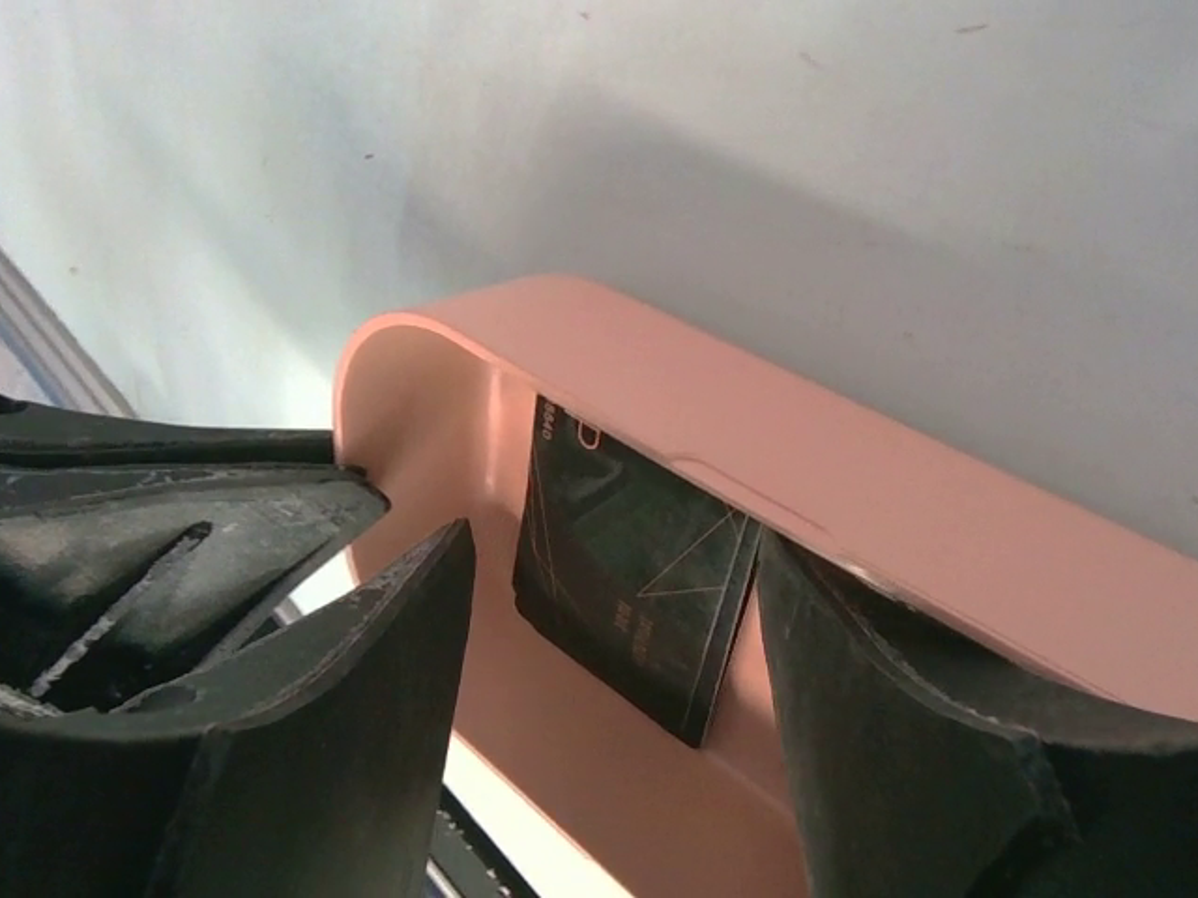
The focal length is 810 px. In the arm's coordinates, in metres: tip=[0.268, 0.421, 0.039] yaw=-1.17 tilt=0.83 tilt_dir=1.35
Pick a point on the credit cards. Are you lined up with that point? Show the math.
Credit cards: pixel (637, 580)
Where the gripper would land, going straight down: (668, 508)
Error right in the image ≈ -0.007 m
Error up in the image ≈ -0.019 m
Image right, in the arm's axes = (cos(yaw), sin(yaw)) = (cos(-1.17), sin(-1.17)) = (0.390, -0.921)
Image up, in the arm's axes = (-sin(yaw), cos(yaw)) = (0.921, 0.390)
Move = error right × image right + error up × image up = -0.007 × (0.390, -0.921) + (-0.019) × (0.921, 0.390) = (-0.020, -0.001) m
Goal = tip + move = (0.268, 0.421) + (-0.020, -0.001) = (0.248, 0.420) m
Length of the move = √((-0.020)² + (-0.001)²) = 0.02002 m
Lined up (within 0.02 m)? 0.02002 ≥ 0.02, so no
